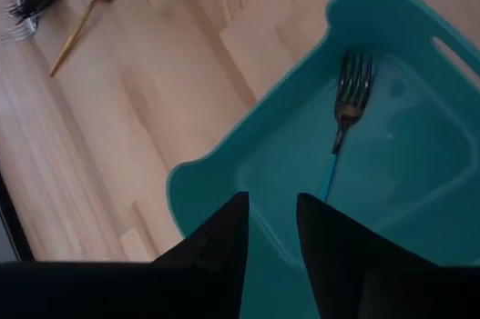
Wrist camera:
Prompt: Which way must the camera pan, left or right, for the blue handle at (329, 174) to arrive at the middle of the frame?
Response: right

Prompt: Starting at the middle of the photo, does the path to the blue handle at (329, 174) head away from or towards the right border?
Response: towards

